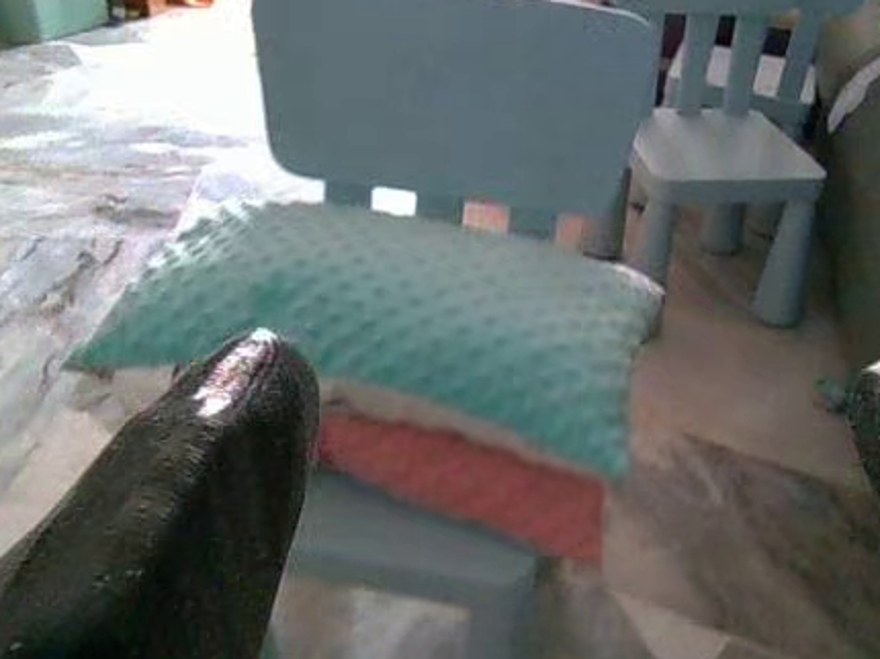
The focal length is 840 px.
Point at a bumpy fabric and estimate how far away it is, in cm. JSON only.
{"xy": [514, 332], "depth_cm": 64.8}
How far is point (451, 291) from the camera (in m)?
0.669
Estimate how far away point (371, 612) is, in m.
0.990
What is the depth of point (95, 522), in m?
0.064
